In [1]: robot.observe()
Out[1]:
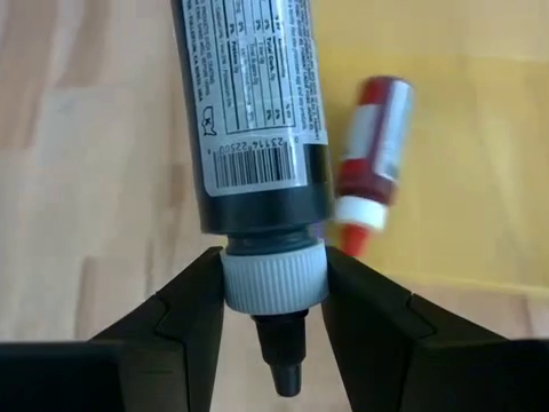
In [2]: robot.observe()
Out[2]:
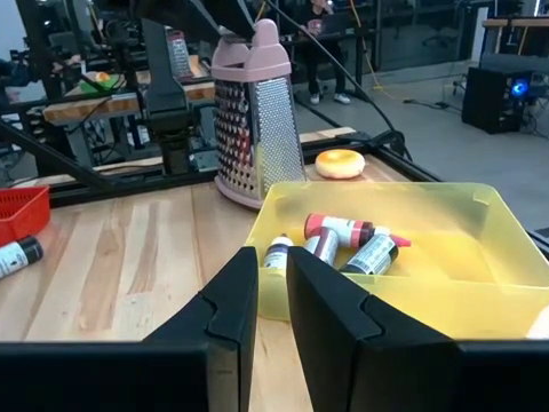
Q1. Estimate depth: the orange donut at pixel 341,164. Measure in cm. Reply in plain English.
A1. Approximately 63.8cm.

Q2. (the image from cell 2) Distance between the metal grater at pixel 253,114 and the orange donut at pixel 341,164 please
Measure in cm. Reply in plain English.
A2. Close to 20.1cm.

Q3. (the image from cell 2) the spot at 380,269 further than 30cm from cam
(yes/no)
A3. yes

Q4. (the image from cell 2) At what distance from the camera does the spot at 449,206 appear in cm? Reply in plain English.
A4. Its depth is about 45.8cm.

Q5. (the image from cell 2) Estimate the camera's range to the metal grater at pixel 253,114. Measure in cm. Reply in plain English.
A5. 50.3cm from the camera.

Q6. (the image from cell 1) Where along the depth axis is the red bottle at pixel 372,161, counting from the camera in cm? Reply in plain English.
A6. Roughly 22.3cm from the viewpoint.

